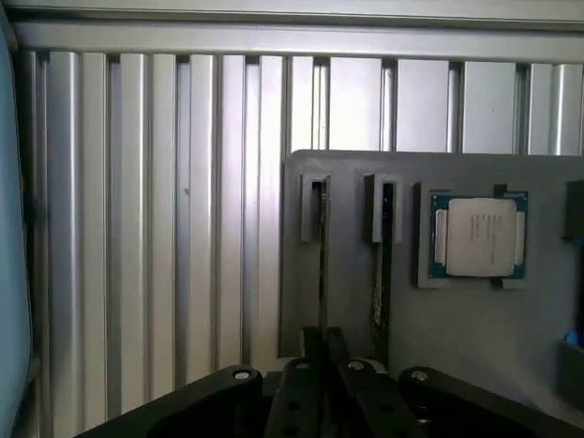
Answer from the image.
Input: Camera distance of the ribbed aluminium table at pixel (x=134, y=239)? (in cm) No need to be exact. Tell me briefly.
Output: 22 cm from the camera.
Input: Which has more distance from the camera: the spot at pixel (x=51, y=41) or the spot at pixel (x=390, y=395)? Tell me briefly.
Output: My answer is the spot at pixel (x=51, y=41).
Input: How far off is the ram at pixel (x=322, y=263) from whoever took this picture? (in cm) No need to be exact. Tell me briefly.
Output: Depth: 21 cm.
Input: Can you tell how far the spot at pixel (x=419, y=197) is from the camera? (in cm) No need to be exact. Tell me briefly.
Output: Roughly 20 cm.
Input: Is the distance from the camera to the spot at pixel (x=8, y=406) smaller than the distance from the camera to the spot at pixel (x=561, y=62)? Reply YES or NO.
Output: YES
